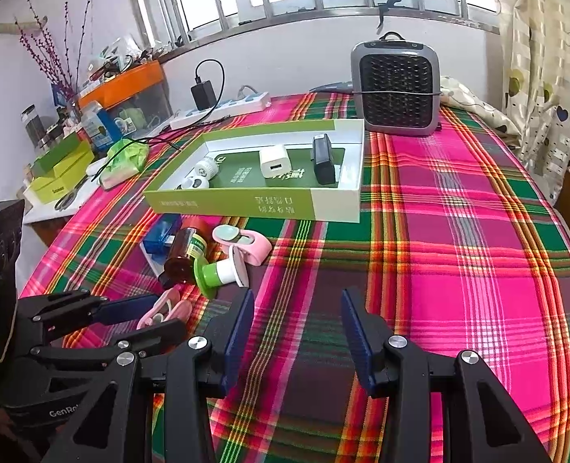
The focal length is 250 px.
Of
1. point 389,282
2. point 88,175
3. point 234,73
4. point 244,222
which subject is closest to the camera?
point 389,282

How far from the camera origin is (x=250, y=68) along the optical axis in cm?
61.4

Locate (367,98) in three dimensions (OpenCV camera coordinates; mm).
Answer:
(105, -172, 278)

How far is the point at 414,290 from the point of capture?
0.149m

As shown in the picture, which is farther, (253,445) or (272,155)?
(272,155)

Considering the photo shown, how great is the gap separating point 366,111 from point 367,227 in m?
0.185

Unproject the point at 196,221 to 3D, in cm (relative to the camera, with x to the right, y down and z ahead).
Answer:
(-7.7, -0.9, 21.0)

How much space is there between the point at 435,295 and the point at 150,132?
80.6cm

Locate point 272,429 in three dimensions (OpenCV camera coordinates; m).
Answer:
(-0.008, 0.110, 0.107)

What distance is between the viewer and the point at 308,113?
42.0 cm

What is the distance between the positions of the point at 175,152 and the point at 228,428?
44.9 cm

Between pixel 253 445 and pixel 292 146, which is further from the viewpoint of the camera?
pixel 292 146

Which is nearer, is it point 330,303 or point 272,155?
point 330,303

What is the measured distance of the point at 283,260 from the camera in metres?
0.192

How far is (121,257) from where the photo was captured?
241 mm

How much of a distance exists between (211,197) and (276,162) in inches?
3.28

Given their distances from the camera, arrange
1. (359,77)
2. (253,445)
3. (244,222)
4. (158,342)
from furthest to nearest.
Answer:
(359,77)
(244,222)
(158,342)
(253,445)

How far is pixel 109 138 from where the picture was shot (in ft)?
1.943

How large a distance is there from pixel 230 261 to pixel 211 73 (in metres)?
0.714

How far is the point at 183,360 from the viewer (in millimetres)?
68

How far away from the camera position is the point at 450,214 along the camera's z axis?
186 millimetres

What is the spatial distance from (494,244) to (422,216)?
0.071 metres

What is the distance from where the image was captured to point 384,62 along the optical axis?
0.776 feet
